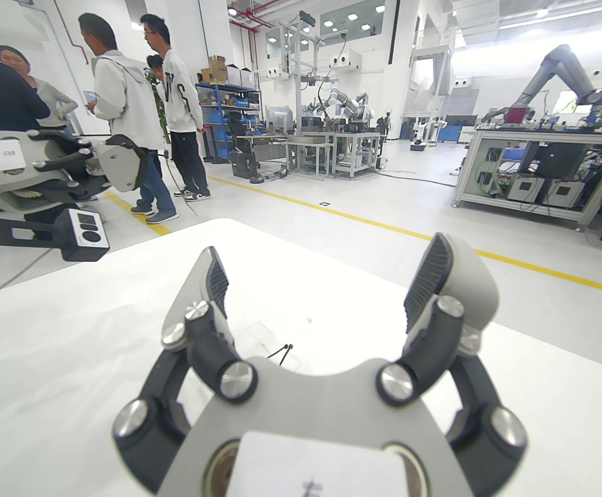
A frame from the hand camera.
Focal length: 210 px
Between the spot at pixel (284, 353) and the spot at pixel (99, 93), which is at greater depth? spot at pixel (99, 93)
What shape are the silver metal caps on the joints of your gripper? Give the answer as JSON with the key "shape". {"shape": "round"}
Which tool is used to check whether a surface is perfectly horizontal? A spirit level
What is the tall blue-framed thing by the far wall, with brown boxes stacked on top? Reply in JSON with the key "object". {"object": "storage shelf"}
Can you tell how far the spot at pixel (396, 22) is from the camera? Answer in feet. 17.9
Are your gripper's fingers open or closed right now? Open, spread wide apart
